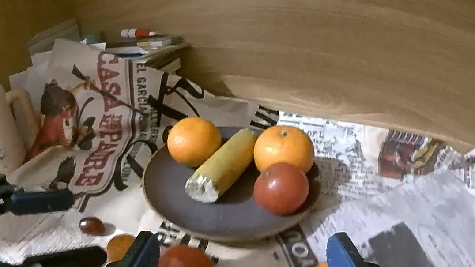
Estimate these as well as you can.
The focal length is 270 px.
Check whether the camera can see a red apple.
yep
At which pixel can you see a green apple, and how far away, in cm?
not in frame
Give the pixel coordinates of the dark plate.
column 205, row 218
